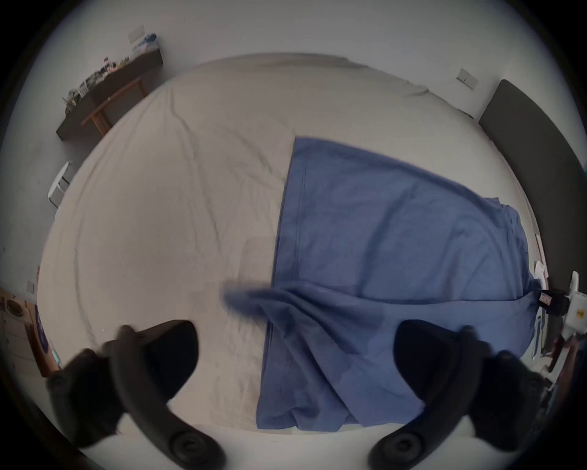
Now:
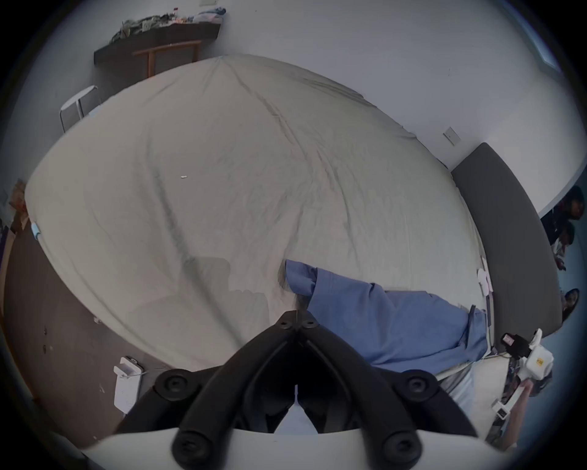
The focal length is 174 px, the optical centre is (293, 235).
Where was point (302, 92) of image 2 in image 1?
[253, 87]
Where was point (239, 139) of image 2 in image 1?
[142, 247]
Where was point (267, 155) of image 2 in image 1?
[173, 267]
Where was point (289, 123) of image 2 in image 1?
[214, 164]
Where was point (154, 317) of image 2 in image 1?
out of view
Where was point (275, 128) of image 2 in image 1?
[189, 189]
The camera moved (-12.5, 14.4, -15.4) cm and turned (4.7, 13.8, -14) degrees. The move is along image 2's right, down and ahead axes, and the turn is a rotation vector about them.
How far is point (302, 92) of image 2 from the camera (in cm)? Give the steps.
In image 1: (253, 87)
Lens distortion: too large to triangulate
Estimated depth ≈ 49.8 cm
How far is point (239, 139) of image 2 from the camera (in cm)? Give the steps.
In image 1: (142, 247)
Lens distortion: too large to triangulate
Estimated depth ≈ 26.7 cm
